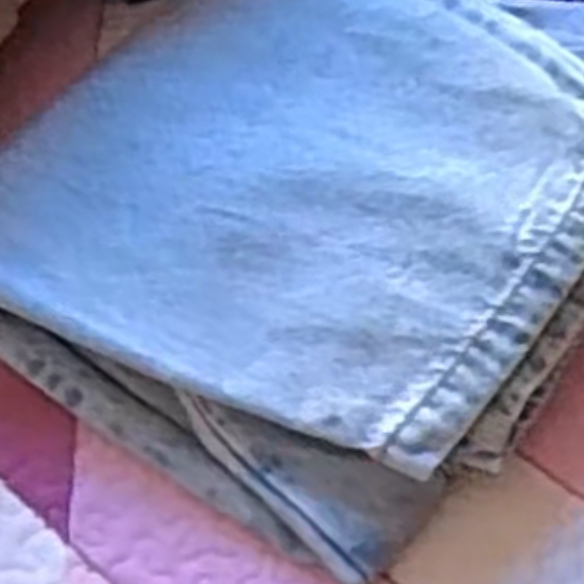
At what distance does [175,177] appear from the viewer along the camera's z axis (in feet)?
1.720

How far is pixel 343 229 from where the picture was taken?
1.633 feet

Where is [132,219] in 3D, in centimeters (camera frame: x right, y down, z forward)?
(-6.2, -2.9, 51.8)

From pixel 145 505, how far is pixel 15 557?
51mm

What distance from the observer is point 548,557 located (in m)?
0.471

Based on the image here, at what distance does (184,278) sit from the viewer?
1.648 ft

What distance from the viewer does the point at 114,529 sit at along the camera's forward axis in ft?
1.617

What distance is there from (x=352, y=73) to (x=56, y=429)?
0.613 feet

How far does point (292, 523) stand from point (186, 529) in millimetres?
43

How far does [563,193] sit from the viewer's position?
0.483 metres

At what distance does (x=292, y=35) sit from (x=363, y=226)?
0.109 m

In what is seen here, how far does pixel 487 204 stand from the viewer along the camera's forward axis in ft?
1.604

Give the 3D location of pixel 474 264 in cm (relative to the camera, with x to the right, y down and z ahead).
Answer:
(6.8, -1.0, 48.0)

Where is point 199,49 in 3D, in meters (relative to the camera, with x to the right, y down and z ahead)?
(-0.039, -0.104, 0.565)

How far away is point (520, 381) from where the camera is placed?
47.2 cm

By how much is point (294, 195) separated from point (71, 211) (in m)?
0.089

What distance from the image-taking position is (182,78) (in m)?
0.556
